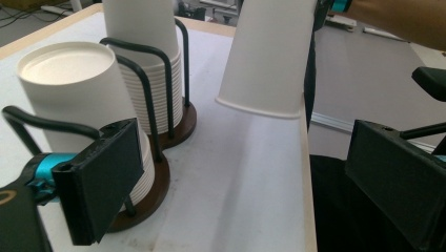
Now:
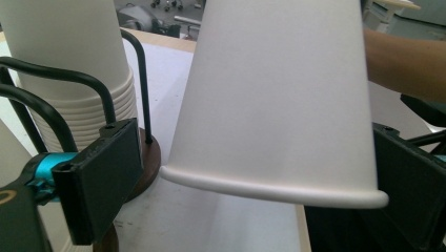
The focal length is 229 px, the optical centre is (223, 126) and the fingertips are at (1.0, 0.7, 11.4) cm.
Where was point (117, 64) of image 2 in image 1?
[172, 42]
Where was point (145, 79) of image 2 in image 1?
[188, 55]
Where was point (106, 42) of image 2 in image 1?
[166, 26]
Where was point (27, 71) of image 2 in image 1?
[120, 46]
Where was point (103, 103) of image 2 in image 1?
[165, 68]
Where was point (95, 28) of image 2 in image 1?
[160, 17]
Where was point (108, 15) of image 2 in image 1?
[168, 8]
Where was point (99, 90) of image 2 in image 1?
[163, 59]
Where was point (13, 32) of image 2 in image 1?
[109, 16]
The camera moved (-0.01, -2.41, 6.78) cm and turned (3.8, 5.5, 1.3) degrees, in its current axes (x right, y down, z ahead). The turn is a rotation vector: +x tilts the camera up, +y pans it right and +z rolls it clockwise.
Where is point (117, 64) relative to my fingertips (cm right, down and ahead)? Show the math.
Same point in image 1: (172, 42)
Lens distortion: small
Corrected for the turn = (172, 42) rotated by (-3.8, -5.5, -1.3) degrees = (148, 58)
Shift in x = 148 - 117 = 31 px
Pixels from centre = 148 - 223 = -75 px
Depth = (focal length * move right - pixels from centre * move ahead) / shift = (229 * (-0.01) - (-75) * 6.78) / 31 = (-2.29 - (-508.5)) / 31 = 506.21 / 31 = 16.3 cm
Right of the camera = (x - centre x) * depth / focal length = (117 - 223) * 16.3 / 229 = -7.5 cm
Down from the camera = (y - centre y) * depth / focal length = (64 - 126) * 16.3 / 229 = -4.4 cm
Offset = (right, down, depth) - fingertips = (-7.5, -4.4, 16.3) - (1.0, 0.7, 11.4) = (-8.5, -5.1, 4.9) cm
If I closed now, would that point be between the fingertips? no
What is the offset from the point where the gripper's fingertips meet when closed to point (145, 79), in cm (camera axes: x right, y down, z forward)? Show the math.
Same point in image 1: (188, 55)
Lens distortion: small
Corrected for the turn = (188, 55) rotated by (-3.8, -5.5, -1.3) degrees = (164, 71)
Shift in x = 164 - 145 = 19 px
Pixels from centre = 164 - 223 = -59 px
Depth = (focal length * move right - pixels from centre * move ahead) / shift = (229 * (-0.01) - (-59) * 6.78) / 19 = (-2.29 - (-400.02)) / 19 = 397.73 / 19 = 20.9 cm
Right of the camera = (x - centre x) * depth / focal length = (145 - 223) * 20.9 / 229 = -7.1 cm
Down from the camera = (y - centre y) * depth / focal length = (79 - 126) * 20.9 / 229 = -4.3 cm
Offset = (right, down, depth) - fingertips = (-7.1, -4.3, 20.9) - (1.0, 0.7, 11.4) = (-8.1, -5.0, 9.5) cm
If I closed now, would that point be between the fingertips? no
